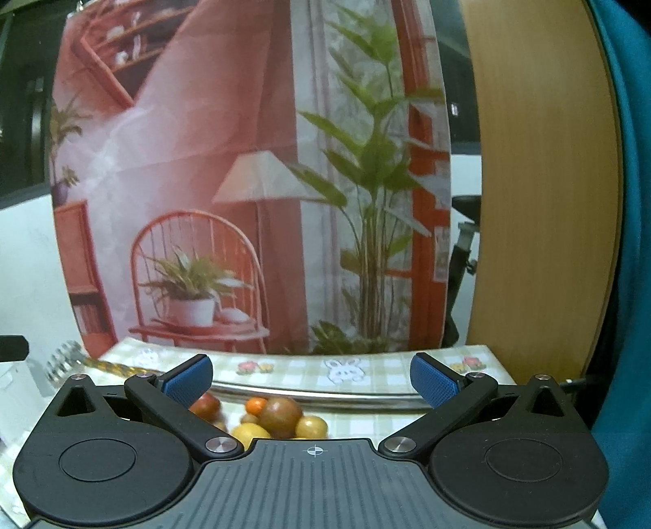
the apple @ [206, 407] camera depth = 0.435 metres
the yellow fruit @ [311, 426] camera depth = 0.396 metres
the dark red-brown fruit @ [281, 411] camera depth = 0.413 metres
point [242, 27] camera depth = 0.589 metres
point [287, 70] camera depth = 0.636 metres
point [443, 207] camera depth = 0.735 metres
